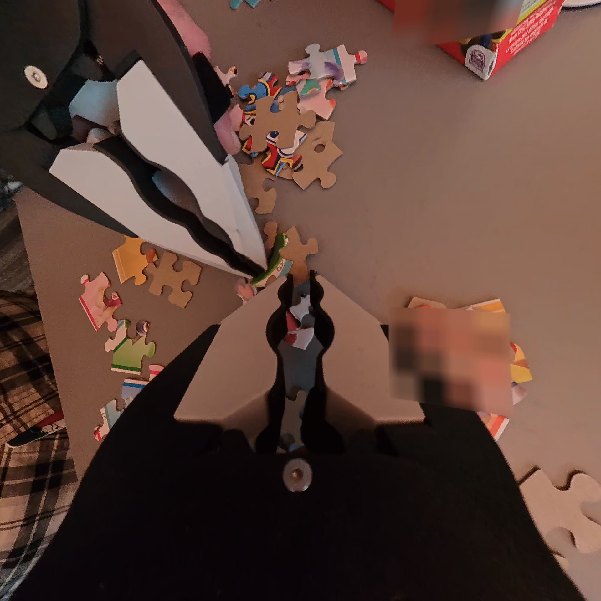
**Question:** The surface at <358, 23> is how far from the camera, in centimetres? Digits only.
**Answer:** 17.1

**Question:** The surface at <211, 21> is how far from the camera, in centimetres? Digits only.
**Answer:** 21.3

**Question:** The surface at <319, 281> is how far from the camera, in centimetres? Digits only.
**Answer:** 12.2

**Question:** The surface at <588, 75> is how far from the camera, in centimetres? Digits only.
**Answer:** 12.8

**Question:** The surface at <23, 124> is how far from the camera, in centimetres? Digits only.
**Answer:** 9.5

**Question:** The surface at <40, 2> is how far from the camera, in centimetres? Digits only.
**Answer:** 7.6

